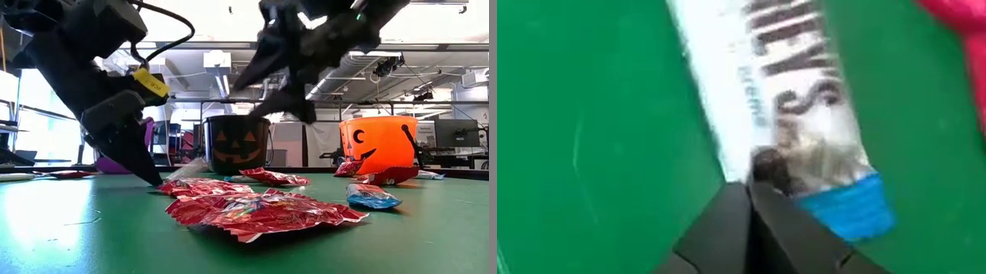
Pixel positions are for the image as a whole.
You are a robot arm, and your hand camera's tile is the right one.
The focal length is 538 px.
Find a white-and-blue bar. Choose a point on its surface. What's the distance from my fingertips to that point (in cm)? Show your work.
Where the fingertips would meet: at (752, 210), depth ≈ 11.0 cm
White-and-blue bar: at (752, 38), depth ≈ 10.4 cm
Ahead = object depth − fingertip depth = 10.4 − 11.0 = -0.6 cm
Right of the fingertips ≈ 0.0 cm
Down from the fingertips ≈ -3.4 cm
Straight-line distance = √(ahead² + right² + down²) = √((-0.6)² + 0.0² + (-3.4)²) = 3.5 cm
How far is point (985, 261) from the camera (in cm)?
10.7
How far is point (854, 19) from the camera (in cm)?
12.1
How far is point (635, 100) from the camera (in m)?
0.113
